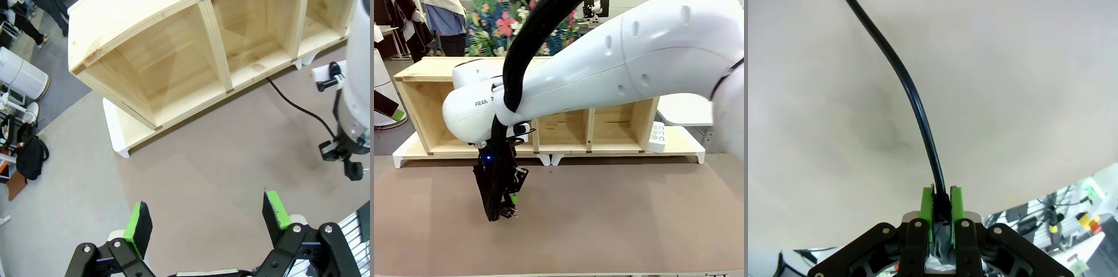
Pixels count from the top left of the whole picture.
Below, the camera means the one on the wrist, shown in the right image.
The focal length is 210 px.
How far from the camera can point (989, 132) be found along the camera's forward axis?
22.5cm

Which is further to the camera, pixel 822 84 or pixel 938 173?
pixel 822 84

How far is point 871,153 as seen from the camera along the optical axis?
0.220 meters

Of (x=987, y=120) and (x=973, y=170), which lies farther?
(x=973, y=170)

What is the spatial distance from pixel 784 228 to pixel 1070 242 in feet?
3.103

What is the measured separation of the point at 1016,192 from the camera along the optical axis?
280mm

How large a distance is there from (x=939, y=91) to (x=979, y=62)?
1.89 inches

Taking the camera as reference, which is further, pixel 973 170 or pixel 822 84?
pixel 973 170

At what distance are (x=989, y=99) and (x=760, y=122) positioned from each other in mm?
260

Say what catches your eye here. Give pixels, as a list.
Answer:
- cable (916,110)

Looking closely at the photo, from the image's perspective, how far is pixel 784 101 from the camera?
0.177m

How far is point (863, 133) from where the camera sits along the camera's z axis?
20.7cm

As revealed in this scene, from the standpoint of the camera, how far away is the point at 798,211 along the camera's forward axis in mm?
251

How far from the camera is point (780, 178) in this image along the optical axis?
220mm

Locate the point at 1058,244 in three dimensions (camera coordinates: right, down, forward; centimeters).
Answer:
(46.0, 37.1, 61.4)

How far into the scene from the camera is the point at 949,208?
0.135 metres

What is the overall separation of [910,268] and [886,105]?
155 mm

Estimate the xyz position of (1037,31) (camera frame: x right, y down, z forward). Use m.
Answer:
(0.106, -0.114, 0.175)
